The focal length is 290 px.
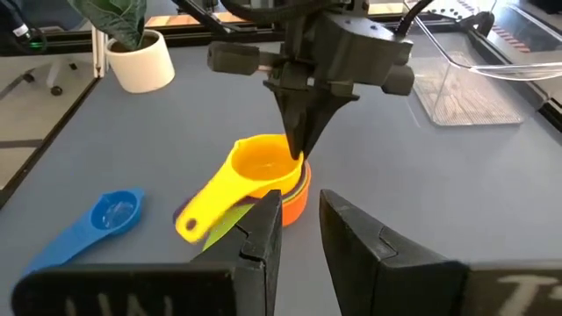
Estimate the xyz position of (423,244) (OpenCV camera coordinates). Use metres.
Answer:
(0.153, 0.091, 0.305)

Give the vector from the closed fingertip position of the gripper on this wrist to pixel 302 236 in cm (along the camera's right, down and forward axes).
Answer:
(1.4, 6.7, 20.8)

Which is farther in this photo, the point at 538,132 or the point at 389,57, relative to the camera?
the point at 538,132

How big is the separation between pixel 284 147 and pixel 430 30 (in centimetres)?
56.4

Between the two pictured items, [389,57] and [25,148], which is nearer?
[389,57]

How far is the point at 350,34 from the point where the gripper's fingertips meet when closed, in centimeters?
13.1

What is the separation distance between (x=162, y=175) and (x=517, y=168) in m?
0.474

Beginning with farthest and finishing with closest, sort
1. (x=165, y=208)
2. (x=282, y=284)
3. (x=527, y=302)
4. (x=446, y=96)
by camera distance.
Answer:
(x=446, y=96) > (x=165, y=208) > (x=282, y=284) > (x=527, y=302)

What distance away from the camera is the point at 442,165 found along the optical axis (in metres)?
0.381

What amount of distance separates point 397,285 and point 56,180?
0.472 meters

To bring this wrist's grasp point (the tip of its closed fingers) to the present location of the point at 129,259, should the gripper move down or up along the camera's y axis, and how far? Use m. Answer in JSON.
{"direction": "down", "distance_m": 0.089}

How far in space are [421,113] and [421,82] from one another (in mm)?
85

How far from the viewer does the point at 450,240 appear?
307 mm

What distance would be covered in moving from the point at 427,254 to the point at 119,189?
0.396 m

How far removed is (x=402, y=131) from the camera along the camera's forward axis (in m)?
0.431

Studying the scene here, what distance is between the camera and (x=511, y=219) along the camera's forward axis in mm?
322

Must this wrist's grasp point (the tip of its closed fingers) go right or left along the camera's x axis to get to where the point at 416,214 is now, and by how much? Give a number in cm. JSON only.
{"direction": "right", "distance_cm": 14.8}

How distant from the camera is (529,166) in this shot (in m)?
0.377

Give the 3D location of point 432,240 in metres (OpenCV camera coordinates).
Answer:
(0.164, 0.088, 0.308)

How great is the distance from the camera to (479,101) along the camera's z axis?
0.462 metres

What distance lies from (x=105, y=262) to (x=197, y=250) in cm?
9.7

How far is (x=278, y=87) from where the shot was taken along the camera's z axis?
0.235 meters

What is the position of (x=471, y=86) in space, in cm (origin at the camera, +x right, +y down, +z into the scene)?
(33.2, -12.7, 49.4)

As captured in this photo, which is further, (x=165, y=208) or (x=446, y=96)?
(x=446, y=96)

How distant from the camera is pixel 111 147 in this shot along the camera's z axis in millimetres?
430

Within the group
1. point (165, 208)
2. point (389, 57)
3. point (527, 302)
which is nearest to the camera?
point (527, 302)

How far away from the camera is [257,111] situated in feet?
1.565
